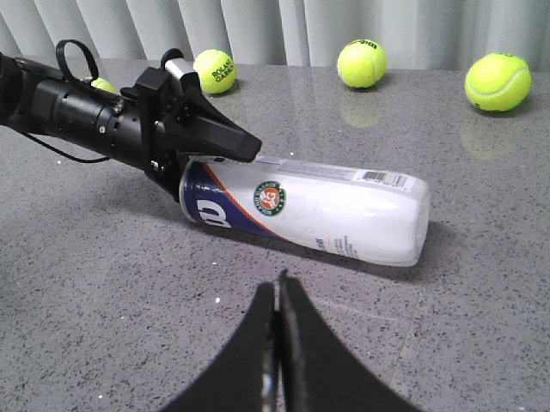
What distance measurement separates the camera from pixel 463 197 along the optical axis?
39.9 centimetres

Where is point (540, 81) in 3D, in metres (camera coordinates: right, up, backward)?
(0.345, 0.148, -0.549)

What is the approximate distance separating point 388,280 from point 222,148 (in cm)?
16.8

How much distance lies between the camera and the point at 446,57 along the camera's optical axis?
0.630 meters

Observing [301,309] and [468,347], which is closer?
[301,309]

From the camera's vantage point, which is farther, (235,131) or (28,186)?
(28,186)

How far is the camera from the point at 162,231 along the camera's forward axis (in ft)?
1.424

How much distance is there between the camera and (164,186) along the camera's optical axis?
1.261 feet

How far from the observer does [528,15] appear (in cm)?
54.1

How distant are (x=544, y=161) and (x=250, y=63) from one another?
0.521m

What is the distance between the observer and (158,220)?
17.70 inches

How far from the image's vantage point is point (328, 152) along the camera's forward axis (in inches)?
19.72

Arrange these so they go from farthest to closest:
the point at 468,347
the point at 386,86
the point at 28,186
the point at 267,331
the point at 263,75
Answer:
the point at 263,75
the point at 386,86
the point at 28,186
the point at 468,347
the point at 267,331

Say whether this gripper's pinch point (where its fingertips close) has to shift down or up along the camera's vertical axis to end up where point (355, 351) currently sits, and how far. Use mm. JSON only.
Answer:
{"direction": "down", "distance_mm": 75}

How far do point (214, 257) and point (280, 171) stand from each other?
107 millimetres

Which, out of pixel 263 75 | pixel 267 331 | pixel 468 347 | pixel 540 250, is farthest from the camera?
pixel 263 75

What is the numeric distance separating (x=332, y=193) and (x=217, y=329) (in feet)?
0.447

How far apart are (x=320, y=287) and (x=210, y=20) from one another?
1.974 ft

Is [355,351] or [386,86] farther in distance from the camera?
[386,86]

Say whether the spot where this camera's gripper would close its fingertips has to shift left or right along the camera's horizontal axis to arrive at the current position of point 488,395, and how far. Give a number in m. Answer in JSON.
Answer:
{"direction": "right", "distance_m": 0.127}

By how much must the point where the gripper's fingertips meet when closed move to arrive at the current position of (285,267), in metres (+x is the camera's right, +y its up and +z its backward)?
(0.009, -0.030, -0.250)

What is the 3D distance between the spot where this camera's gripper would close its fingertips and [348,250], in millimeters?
209

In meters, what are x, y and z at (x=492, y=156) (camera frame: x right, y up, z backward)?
(0.228, 0.041, -0.441)

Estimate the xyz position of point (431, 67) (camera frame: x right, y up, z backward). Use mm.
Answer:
(239, 193, -639)

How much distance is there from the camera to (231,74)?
0.667m

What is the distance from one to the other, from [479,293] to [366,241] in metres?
0.093

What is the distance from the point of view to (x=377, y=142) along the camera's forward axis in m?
0.501
